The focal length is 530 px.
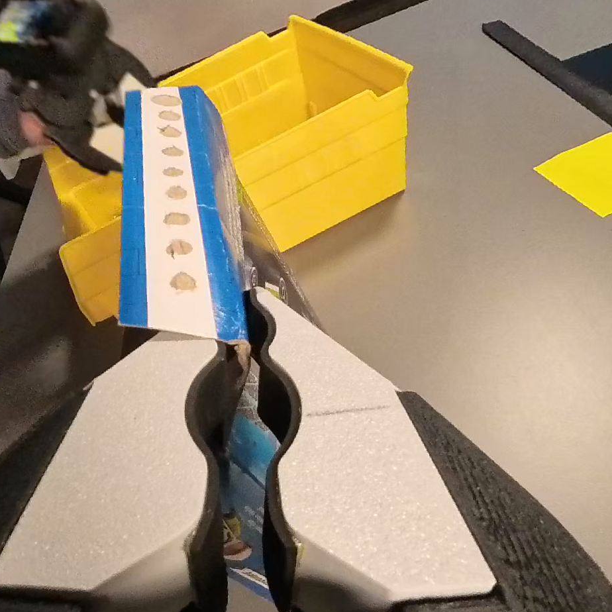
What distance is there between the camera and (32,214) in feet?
2.074

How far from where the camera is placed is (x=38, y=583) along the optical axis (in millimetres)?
60

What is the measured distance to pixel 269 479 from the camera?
0.255ft

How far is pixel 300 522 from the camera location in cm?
7.1

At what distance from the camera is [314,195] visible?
42.9cm

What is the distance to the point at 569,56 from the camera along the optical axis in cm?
55.9

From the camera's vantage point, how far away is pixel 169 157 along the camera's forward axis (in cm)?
15.0

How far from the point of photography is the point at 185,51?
2761mm

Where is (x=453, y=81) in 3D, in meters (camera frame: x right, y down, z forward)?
(0.142, -0.226, 0.584)

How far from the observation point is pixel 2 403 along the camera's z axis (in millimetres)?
406
